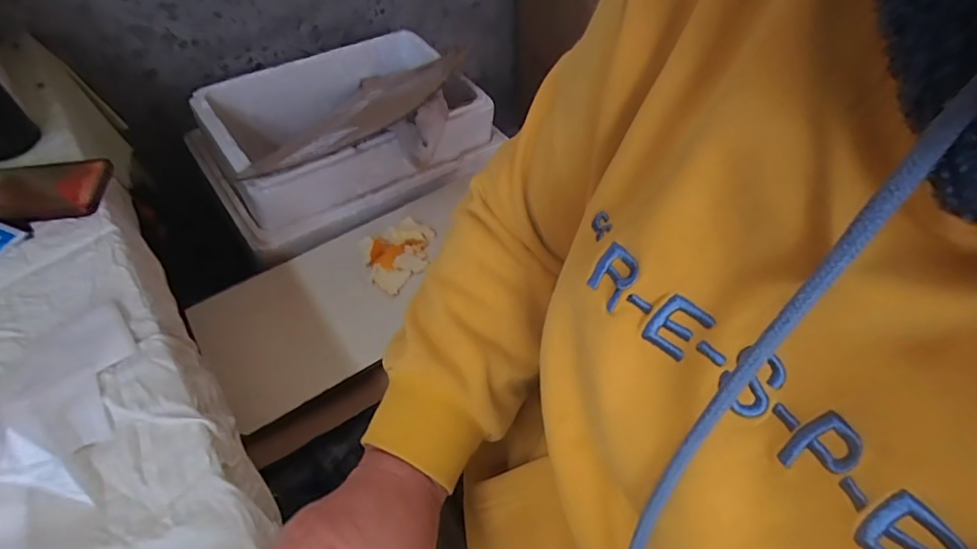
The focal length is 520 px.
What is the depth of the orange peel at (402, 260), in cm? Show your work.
Endpoints: (367, 267), (435, 232)
Real span ≈ 11.3 cm
Span in pixels = sqrt((435 - 367)^2 + (267 - 232)^2) = 76 px
Distance from the camera = focal length * real span / span in pixels = 520 * 11.3 / 76 = 77.3 cm
